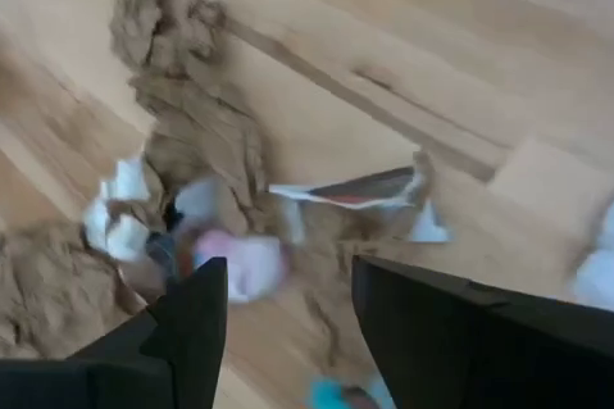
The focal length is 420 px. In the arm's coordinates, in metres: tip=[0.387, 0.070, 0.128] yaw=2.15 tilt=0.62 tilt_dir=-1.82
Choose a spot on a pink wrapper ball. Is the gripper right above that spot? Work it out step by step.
Pink wrapper ball: pixel (239, 262)
Spot straight below the gripper: (375, 251)
Offset right in the picture ≈ -0.067 m
Offset up in the picture ≈ -0.006 m
Picture right, in the arm's axes = (cos(yaw), sin(yaw)) = (cos(2.15), sin(2.15)) = (-0.547, 0.837)
Picture up, in the arm's axes = (-sin(yaw), cos(yaw)) = (-0.837, -0.547)
Move = offset right * picture right + offset up * picture up = -0.067 * (-0.547, 0.837) + (-0.006) * (-0.837, -0.547) = (0.042, -0.053) m
New position = tip + move = (0.387, 0.070) + (0.042, -0.053) = (0.429, 0.017) m
Length of the move = sqrt(0.042^2 + (-0.053)^2) = 0.068 m
Lined up (within 0.02 m)? 0.068 >= 0.02, so no
